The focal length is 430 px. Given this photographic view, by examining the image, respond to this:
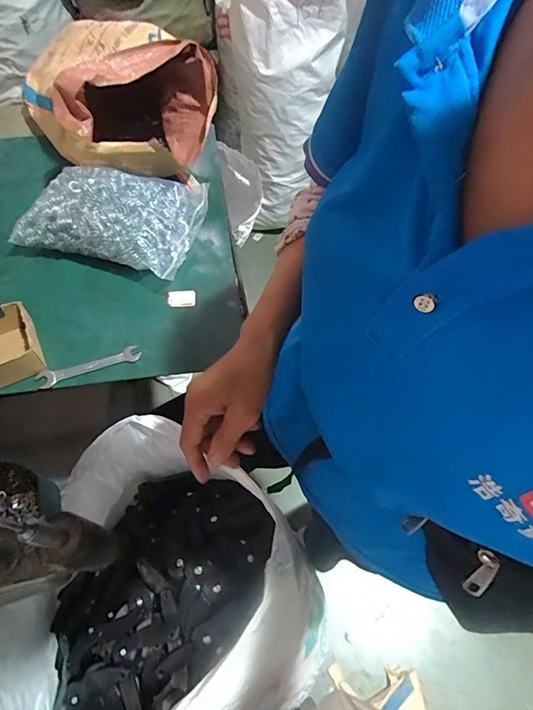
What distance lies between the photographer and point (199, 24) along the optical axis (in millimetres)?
1614

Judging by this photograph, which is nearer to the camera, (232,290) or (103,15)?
(232,290)

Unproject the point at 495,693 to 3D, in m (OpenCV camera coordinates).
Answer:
(0.526, 0.782, 1.050)

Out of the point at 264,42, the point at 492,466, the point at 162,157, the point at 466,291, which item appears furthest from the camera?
the point at 264,42

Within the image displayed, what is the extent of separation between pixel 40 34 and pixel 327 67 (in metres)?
1.01

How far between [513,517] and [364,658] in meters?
1.12

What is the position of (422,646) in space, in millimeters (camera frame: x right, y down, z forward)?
(385, 722, 1115)

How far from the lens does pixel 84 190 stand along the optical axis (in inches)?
24.75

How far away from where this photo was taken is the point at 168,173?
0.78 metres

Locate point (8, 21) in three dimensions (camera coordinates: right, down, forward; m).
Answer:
(-0.765, -0.988, 1.206)

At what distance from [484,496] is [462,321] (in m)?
0.09

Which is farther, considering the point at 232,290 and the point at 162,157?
the point at 162,157

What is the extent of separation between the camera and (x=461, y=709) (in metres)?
1.04

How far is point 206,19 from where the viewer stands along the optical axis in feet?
5.26

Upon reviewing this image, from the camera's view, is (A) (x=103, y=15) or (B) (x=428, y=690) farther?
(A) (x=103, y=15)

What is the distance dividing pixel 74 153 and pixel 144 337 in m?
0.42

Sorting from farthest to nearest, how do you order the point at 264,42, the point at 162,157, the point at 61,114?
the point at 264,42, the point at 162,157, the point at 61,114

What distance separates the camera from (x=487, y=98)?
16.6cm

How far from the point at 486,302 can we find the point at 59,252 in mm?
653

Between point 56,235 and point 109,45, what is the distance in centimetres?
34.2

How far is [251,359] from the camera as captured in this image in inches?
14.64

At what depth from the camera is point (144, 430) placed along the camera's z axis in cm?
50.9

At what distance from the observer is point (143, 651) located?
0.52 m
